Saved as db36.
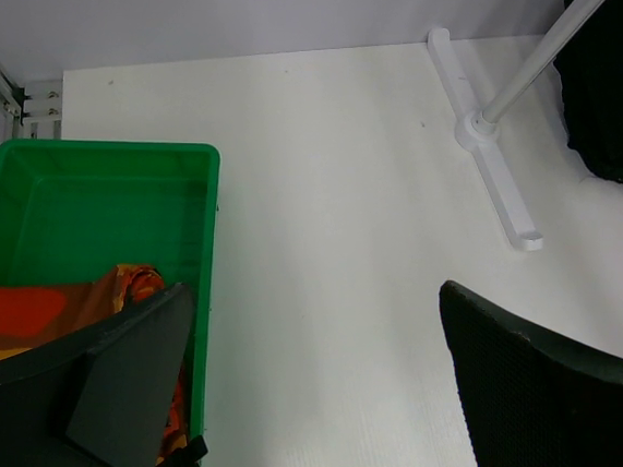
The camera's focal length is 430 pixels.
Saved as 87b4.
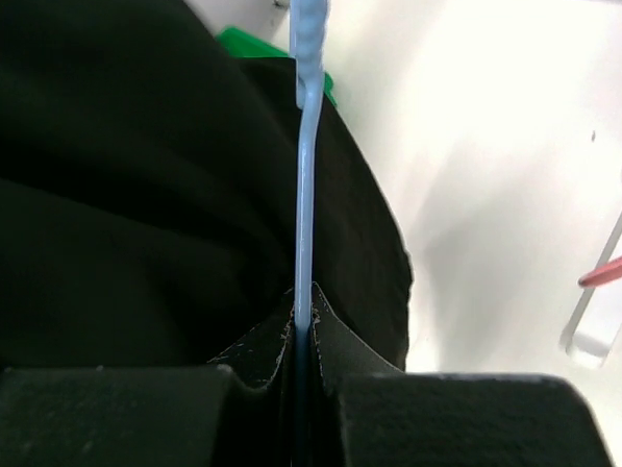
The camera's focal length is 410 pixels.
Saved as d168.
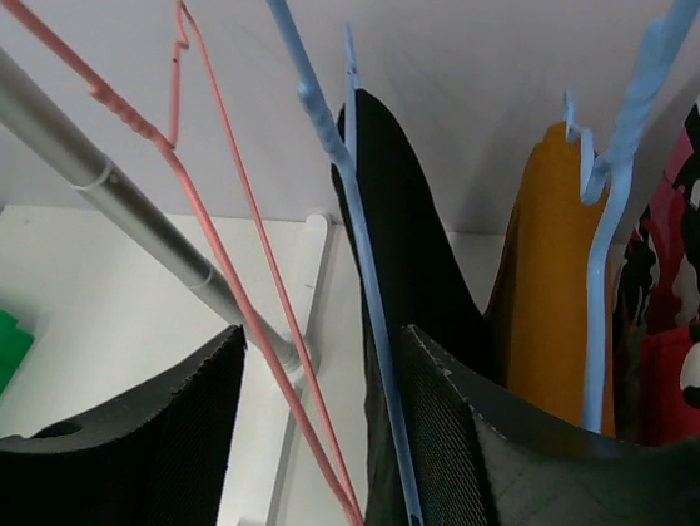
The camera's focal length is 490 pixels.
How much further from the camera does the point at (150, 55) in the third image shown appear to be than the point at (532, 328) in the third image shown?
about 7.0 in
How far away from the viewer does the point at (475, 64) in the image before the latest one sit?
about 19.5 in
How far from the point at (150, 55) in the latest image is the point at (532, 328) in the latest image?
about 14.9 in
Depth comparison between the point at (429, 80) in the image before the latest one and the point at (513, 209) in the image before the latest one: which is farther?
the point at (429, 80) in the image before the latest one
